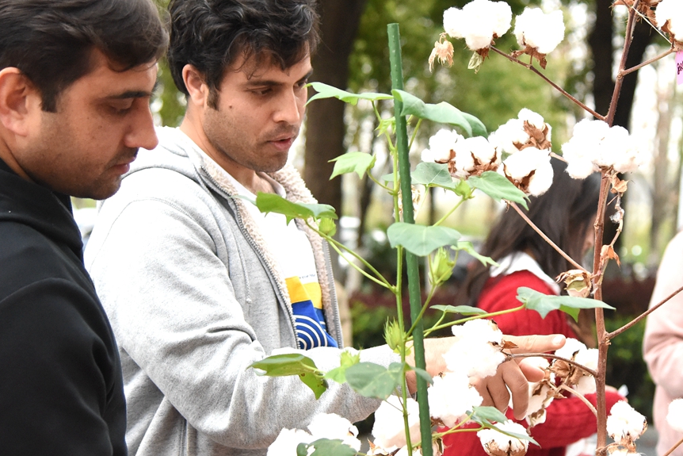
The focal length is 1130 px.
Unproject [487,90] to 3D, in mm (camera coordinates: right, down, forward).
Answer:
(3112, -2934, 24115)

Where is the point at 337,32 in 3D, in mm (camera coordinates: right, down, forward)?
(-27, -1484, 8647)

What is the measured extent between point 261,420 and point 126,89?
57cm

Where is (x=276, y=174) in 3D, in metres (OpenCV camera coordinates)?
(-0.13, -0.11, 2.35)

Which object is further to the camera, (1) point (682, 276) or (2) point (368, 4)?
(2) point (368, 4)

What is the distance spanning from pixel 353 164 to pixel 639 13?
1.67 ft

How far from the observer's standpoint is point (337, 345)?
2205 mm

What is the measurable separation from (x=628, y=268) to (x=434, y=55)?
1652cm

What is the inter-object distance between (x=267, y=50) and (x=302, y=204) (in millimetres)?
738

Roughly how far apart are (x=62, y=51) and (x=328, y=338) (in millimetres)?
958

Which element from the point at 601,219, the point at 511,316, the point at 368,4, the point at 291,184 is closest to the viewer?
the point at 601,219

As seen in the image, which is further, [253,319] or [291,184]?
[291,184]

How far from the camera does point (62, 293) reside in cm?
126

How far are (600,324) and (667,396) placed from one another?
220cm

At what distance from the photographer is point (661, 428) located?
3.33 m

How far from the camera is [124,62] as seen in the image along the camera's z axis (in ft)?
4.62

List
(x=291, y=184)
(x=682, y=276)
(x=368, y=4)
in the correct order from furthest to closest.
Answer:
(x=368, y=4) → (x=682, y=276) → (x=291, y=184)

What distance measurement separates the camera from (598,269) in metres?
1.52

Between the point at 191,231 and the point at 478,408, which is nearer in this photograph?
the point at 478,408

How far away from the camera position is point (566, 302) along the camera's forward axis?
1364mm

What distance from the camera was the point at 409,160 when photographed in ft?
4.60

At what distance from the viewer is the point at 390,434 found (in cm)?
152

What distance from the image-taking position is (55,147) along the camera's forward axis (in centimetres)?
139
